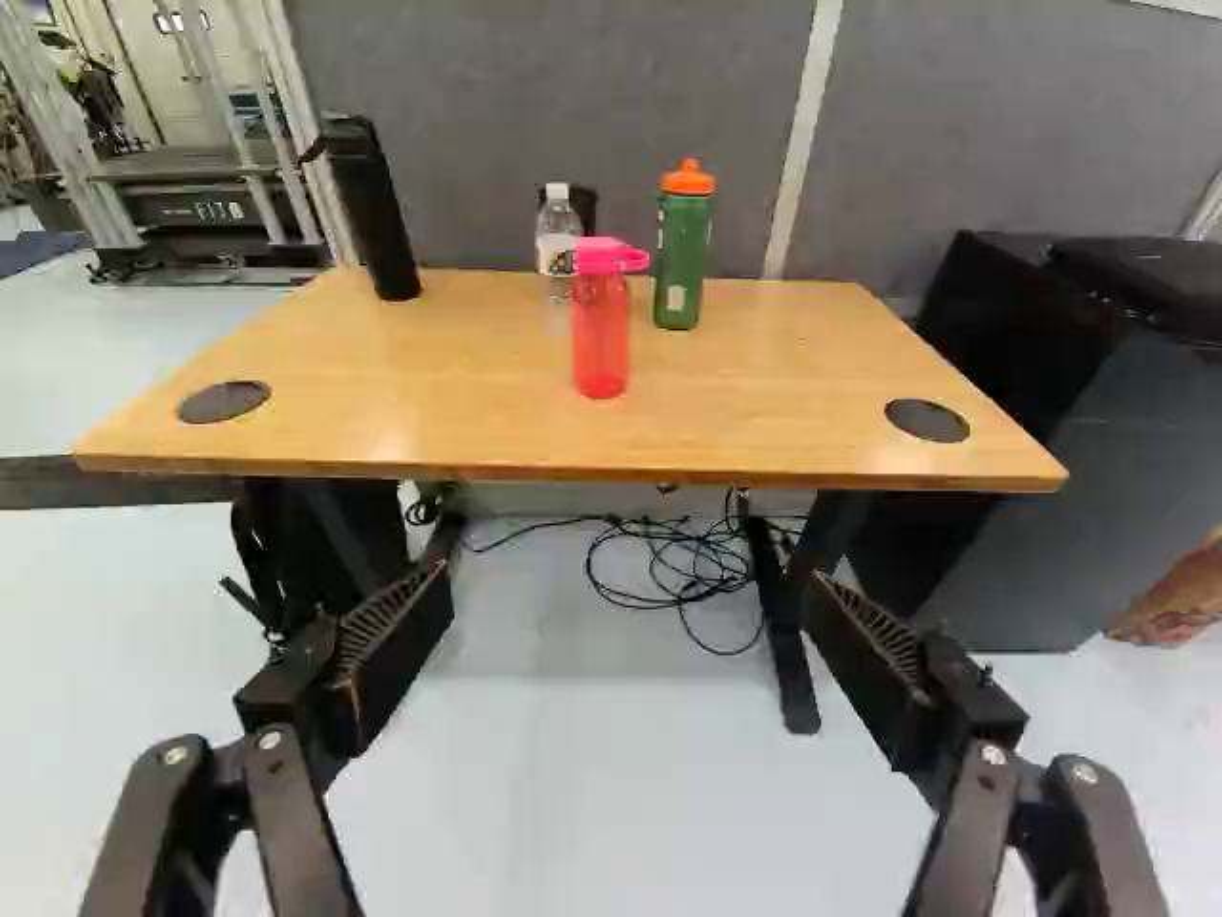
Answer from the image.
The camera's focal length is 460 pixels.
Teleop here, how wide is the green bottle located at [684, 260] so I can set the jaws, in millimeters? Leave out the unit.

70

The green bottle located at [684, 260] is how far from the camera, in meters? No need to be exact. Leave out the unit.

0.65

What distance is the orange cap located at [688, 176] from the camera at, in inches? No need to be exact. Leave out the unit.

23

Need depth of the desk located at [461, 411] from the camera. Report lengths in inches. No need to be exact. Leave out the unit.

21

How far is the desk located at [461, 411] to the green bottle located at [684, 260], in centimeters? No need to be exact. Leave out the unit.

38

